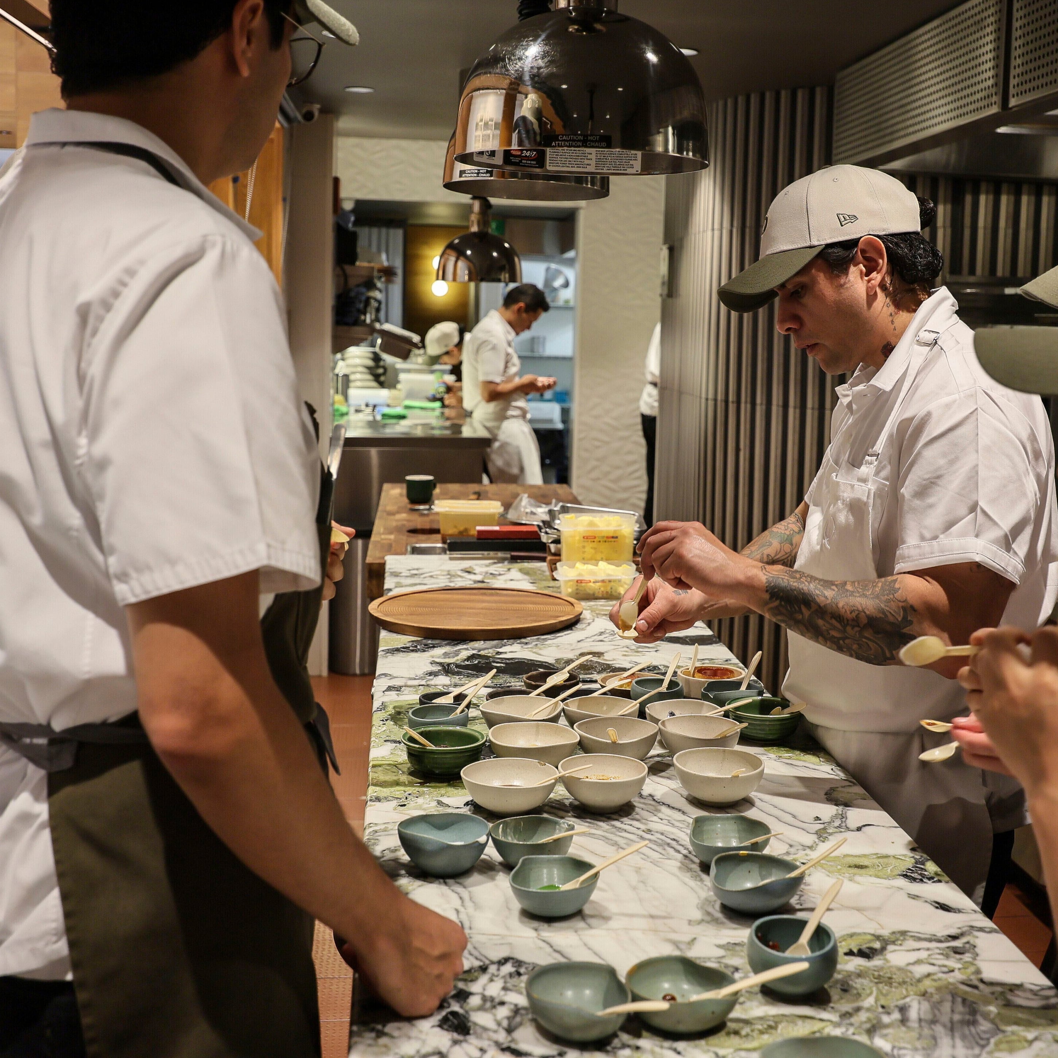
Input: What's the chef wearing white cap at <882, 504>'s width?
[a] 75 cm
[b] 47 cm
[c] 29 cm
[d] 120 cm
Output: b
Input: Need to know the nearer one: the wooden spoon at <751, 982> or the chef wearing white cap at <882, 504>.
[a] the chef wearing white cap
[b] the wooden spoon
Output: b
Input: How far is the chef wearing white cap at <882, 504> to the wooden spoon at <751, 982>?
[a] 276 cm
[b] 81 cm
[c] 122 cm
[d] 184 cm
Output: b
